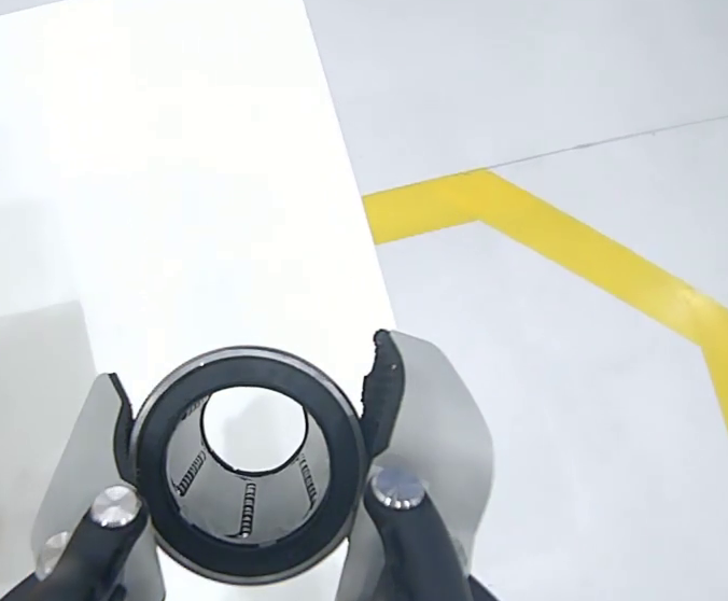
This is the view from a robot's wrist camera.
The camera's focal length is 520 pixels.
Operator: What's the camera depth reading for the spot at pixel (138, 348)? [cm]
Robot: About 29.4 centimeters
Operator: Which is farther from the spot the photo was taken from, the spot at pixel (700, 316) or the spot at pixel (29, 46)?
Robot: The spot at pixel (700, 316)
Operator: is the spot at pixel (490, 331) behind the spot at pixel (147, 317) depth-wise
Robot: Yes
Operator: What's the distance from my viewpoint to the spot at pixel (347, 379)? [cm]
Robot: About 31.6 centimeters
